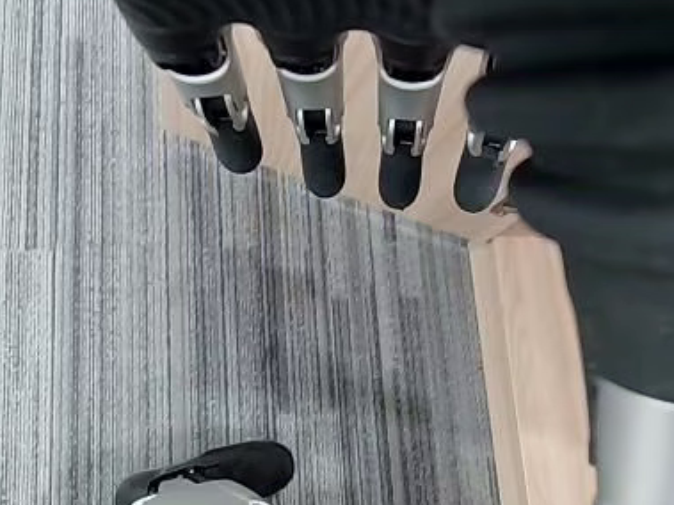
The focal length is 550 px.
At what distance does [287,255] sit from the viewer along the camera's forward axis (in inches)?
26.91

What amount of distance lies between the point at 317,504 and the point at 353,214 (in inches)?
14.17

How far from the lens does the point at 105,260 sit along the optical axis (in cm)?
62.4

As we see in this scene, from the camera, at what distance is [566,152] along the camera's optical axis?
64 millimetres

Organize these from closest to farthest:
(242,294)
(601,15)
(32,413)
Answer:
(601,15) < (32,413) < (242,294)

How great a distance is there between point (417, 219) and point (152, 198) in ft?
1.037

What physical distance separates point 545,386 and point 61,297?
563 millimetres

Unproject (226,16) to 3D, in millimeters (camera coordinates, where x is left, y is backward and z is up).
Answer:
(17, -94, 36)

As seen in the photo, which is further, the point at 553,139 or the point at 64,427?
the point at 64,427

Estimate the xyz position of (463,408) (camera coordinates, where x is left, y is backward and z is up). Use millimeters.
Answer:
(-163, -685, -200)

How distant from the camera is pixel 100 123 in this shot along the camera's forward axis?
2.214ft

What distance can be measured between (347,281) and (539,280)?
245mm

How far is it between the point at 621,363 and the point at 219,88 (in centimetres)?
11.0

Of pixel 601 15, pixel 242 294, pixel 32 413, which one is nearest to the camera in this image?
pixel 601 15

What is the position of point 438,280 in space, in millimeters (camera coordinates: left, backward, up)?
(-136, -732, -37)

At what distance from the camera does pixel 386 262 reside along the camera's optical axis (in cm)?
71.9

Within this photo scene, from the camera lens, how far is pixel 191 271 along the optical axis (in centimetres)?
64.5

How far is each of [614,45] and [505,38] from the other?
0.012m

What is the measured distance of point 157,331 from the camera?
613 mm

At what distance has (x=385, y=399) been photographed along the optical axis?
2.165ft

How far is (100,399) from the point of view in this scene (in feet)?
1.890

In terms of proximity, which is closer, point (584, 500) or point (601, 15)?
point (601, 15)

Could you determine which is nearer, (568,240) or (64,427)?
(568,240)
